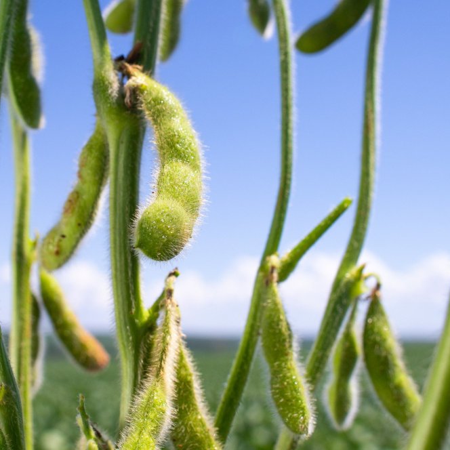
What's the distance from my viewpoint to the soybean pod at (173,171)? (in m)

0.24 m

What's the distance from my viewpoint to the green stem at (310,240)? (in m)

0.27 m

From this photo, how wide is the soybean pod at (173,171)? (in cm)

1 cm

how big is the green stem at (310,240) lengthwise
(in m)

0.03 m

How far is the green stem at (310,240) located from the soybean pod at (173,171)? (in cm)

5 cm

